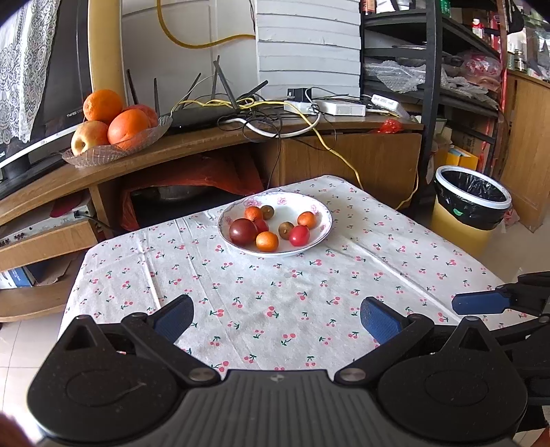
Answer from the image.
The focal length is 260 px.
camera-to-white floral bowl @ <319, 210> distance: 44 centimetres
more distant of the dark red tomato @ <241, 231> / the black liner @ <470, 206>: the black liner
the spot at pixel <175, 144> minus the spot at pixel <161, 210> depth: -11 centimetres
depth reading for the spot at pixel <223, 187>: 54 centimetres
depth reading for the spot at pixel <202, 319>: 29 centimetres
